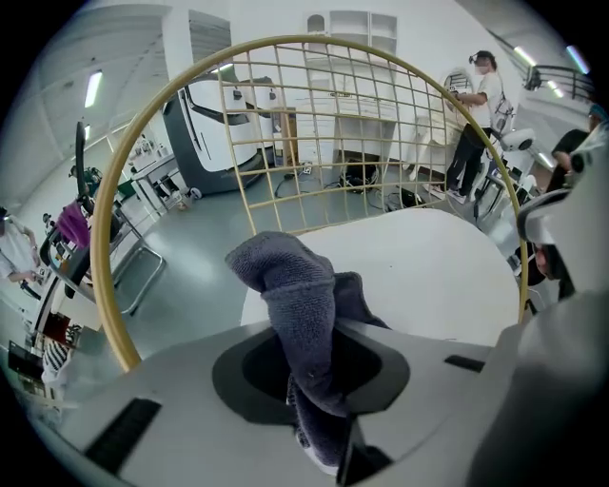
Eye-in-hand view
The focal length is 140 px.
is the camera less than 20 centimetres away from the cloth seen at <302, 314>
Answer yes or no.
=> yes
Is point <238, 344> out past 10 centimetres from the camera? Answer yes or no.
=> no
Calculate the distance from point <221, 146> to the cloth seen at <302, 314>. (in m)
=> Just about 1.403 metres.
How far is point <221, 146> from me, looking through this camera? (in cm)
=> The camera is 93.8 centimetres from point <221, 146>.
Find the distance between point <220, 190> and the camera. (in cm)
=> Around 120.8 centimetres.
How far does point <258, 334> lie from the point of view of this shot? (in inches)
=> I'd estimate 2.9 inches.
